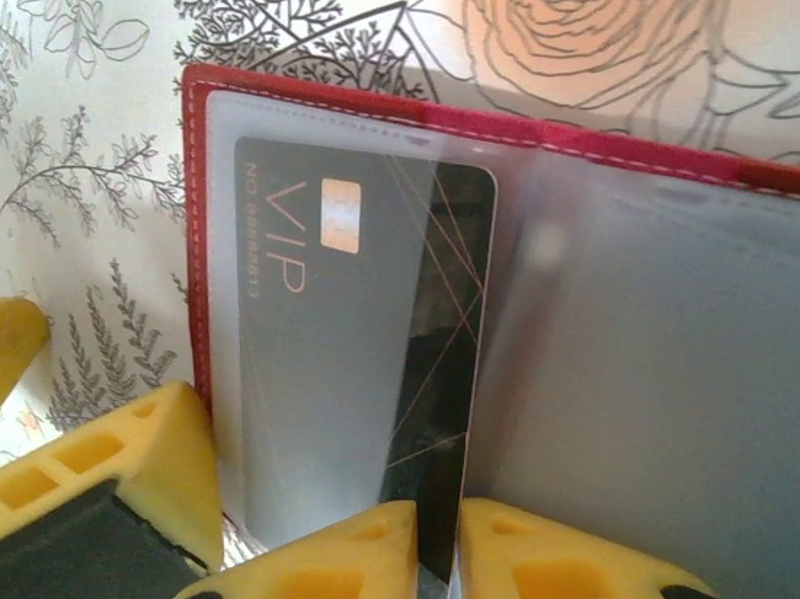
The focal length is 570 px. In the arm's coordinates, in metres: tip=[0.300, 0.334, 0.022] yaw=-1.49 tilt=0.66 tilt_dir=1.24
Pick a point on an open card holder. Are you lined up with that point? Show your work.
Open card holder: pixel (719, 397)
Going straight down, the gripper lands at: (452, 514)
Gap right in the picture ~ 0.038 m
Gap up in the picture ~ 0.028 m
Picture right, in the arm's axes = (cos(yaw), sin(yaw)) = (cos(-1.49), sin(-1.49)) = (0.081, -0.997)
Picture up, in the arm's axes = (-sin(yaw), cos(yaw)) = (0.997, 0.081)
Move = gap right * picture right + gap up * picture up = 0.038 * (0.081, -0.997) + 0.028 * (0.997, 0.081) = (0.031, -0.036) m
New position = tip + move = (0.300, 0.334) + (0.031, -0.036) = (0.331, 0.298) m
Distance to move = sqrt(0.031**2 + (-0.036)**2) = 0.048 m
Lined up (within 0.02 m)? 0.048 >= 0.02, so no
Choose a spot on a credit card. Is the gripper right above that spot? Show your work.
Credit card: pixel (326, 339)
Going straight down, the gripper lands at: (452, 514)
Gap right in the picture ~ -0.027 m
Gap up in the picture ~ 0.027 m
Picture right, in the arm's axes = (cos(yaw), sin(yaw)) = (cos(-1.49), sin(-1.49)) = (0.081, -0.997)
Picture up, in the arm's axes = (-sin(yaw), cos(yaw)) = (0.997, 0.081)
Move = gap right * picture right + gap up * picture up = -0.027 * (0.081, -0.997) + 0.027 * (0.997, 0.081) = (0.025, 0.029) m
New position = tip + move = (0.300, 0.334) + (0.025, 0.029) = (0.325, 0.363) m
Distance to move = sqrt(0.025**2 + 0.029**2) = 0.038 m
Lined up (within 0.02 m)? 0.038 >= 0.02, so no
